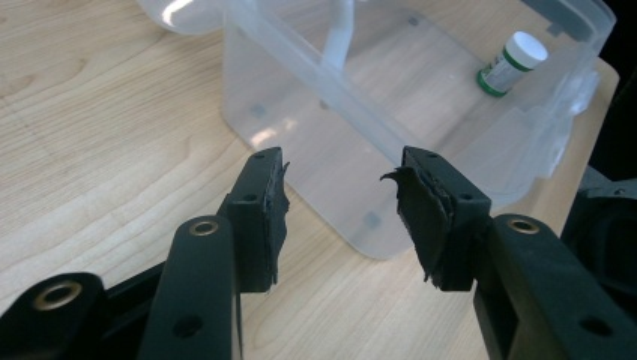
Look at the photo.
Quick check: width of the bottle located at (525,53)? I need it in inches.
1.2
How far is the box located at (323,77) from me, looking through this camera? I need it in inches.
5.7
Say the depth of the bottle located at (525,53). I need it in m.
0.315
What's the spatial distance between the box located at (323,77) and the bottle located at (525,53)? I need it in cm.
27.3
